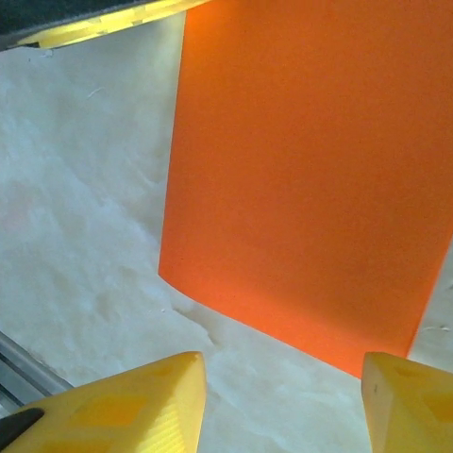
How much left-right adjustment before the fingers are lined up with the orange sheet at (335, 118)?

Right by 0.6 inches

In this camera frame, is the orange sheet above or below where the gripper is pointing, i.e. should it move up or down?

Up

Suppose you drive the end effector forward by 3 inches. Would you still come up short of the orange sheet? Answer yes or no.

No

